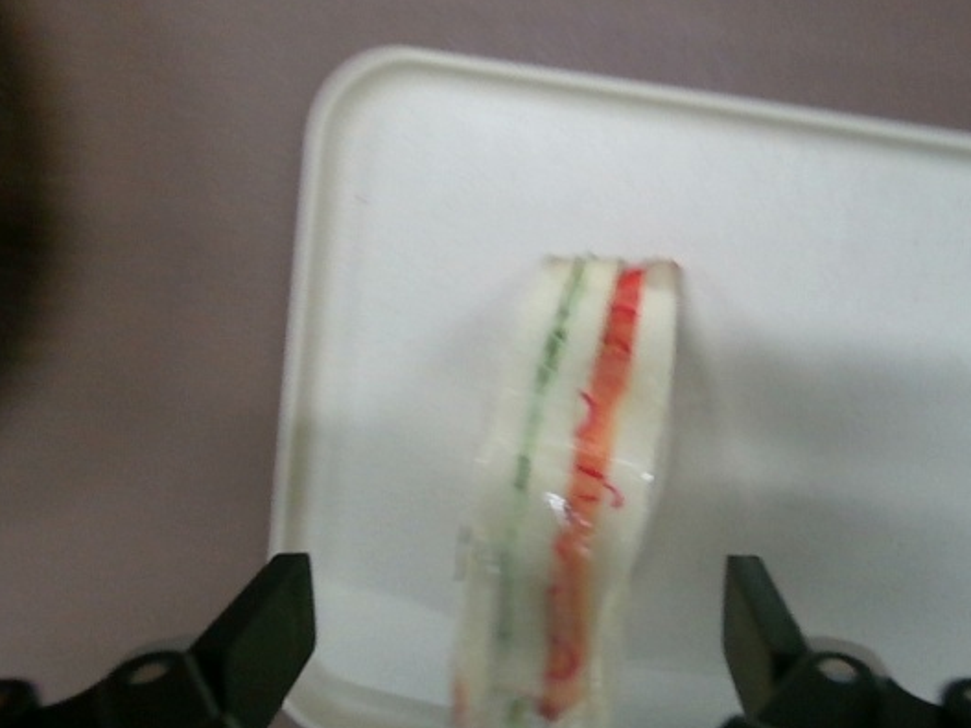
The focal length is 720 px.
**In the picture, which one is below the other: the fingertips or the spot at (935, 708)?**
the spot at (935, 708)

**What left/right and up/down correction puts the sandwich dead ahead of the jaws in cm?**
right 1.0 / up 0.5

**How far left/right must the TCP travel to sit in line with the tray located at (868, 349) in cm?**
right 11.0

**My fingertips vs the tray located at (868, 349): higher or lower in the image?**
lower

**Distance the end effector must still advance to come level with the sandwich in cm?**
3.1

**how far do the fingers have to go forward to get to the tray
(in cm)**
8.3

